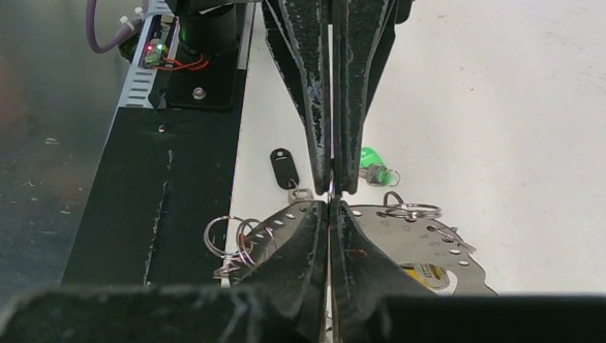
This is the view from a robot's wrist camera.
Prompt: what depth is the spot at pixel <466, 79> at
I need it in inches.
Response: 21.1 in

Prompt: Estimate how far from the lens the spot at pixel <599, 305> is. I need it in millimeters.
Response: 32 mm

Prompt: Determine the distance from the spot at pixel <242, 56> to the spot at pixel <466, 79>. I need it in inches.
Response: 10.8 in

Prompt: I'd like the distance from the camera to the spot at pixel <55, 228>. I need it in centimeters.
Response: 40.4 cm

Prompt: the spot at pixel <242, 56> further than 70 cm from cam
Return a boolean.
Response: false

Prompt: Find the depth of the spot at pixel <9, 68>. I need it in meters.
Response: 0.491 m

